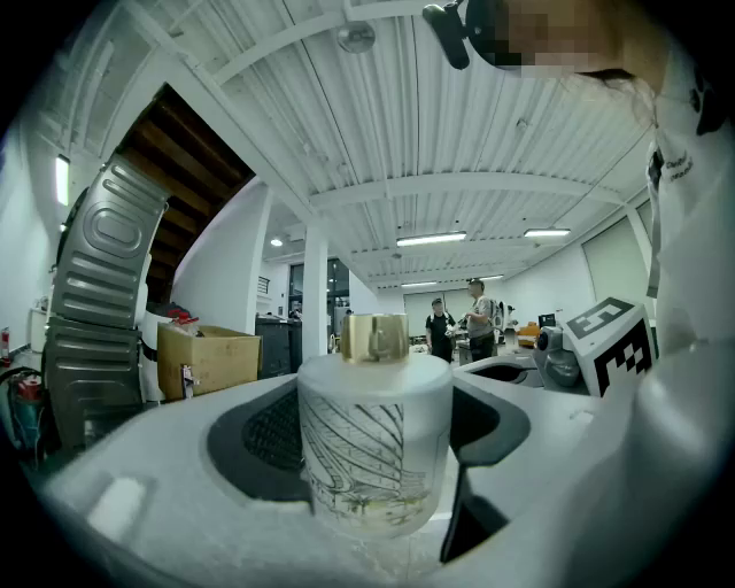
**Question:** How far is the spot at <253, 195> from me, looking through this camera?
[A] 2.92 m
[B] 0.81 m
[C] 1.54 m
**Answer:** C

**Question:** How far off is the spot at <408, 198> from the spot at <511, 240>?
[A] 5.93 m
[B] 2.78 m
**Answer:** B

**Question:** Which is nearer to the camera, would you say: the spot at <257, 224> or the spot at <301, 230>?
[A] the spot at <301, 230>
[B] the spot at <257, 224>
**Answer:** B

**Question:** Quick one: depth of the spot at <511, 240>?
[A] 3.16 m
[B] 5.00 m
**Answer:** A

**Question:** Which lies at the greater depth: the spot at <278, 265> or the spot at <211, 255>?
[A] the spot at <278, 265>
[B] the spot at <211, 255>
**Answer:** A

